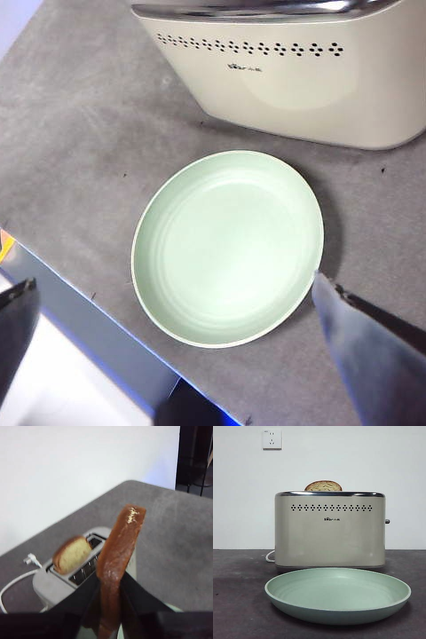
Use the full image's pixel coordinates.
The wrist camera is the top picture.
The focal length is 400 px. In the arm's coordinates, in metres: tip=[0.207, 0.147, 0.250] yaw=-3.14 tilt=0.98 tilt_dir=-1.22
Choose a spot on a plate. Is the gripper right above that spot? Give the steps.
Plate: at (227, 244)
Where the gripper would land: (310, 381)
Offset right in the picture: about -0.060 m
Offset up in the picture: about 0.127 m
Picture right, in the arm's axes = (cos(yaw), sin(yaw)) = (cos(-3.14), sin(-3.14)) = (-1.000, -0.002)
Picture up, in the arm's axes = (-sin(yaw), cos(yaw)) = (0.002, -1.000)
Move = offset right * picture right + offset up * picture up = -0.060 * (-1.000, -0.002) + 0.127 * (0.002, -1.000) = (0.060, -0.127) m
Target = tip + move = (0.207, 0.147) + (0.060, -0.127) = (0.267, 0.020) m
Length of the move = sqrt(0.060^2 + (-0.127)^2) = 0.140 m
Lined up (within 0.02 m)? 0.140 >= 0.02, so no
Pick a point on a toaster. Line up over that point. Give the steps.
Toaster: at (307, 72)
Where the gripper would land: (310, 381)
Offset right in the picture: about 0.049 m
Offset up in the picture: about 0.192 m
Picture right, in the arm's axes = (cos(yaw), sin(yaw)) = (cos(-3.14), sin(-3.14)) = (-1.000, -0.002)
Picture up, in the arm's axes = (-sin(yaw), cos(yaw)) = (0.002, -1.000)
Move = offset right * picture right + offset up * picture up = 0.049 * (-1.000, -0.002) + 0.192 * (0.002, -1.000) = (-0.049, -0.192) m
Target = tip + move = (0.207, 0.147) + (-0.049, -0.192) = (0.158, -0.045) m
Length of the move = sqrt((-0.049)^2 + (-0.192)^2) = 0.198 m
Lined up already (within 0.02 m)? 0.198 >= 0.02, so no
